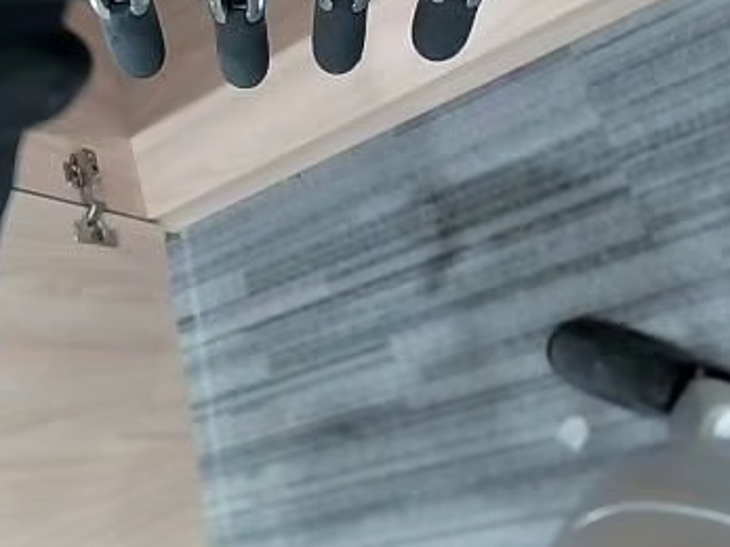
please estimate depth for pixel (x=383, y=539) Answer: 0.689 meters.
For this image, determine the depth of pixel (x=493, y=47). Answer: 0.608 meters.
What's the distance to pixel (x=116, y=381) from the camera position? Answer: 0.661 meters.
